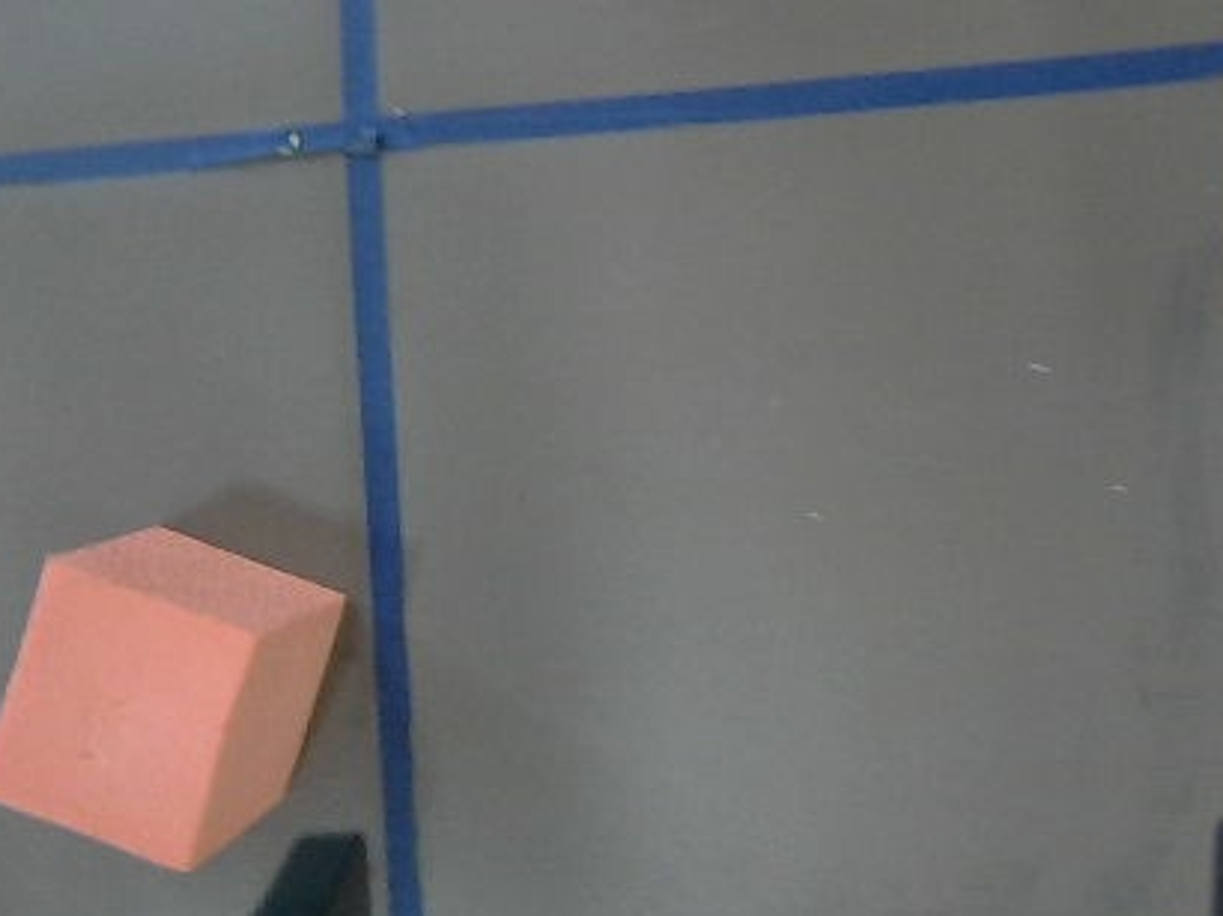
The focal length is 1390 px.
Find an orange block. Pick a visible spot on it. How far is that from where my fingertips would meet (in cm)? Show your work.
Where the fingertips would meet: pixel (784, 862), depth ≈ 16.0 cm
Orange block: pixel (159, 699), depth ≈ 33.3 cm
Ahead = object depth − fingertip depth = 33.3 − 16.0 = 17.3 cm
Right of the fingertips ≈ -13.7 cm
Down from the fingertips ≈ 2.3 cm
Distance = √(ahead² + right² + down²) = √(17.3² + (-13.7)² + 2.3²) = 22.2 cm
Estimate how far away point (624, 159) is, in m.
0.377
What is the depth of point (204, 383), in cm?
39.1
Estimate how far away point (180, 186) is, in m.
0.390
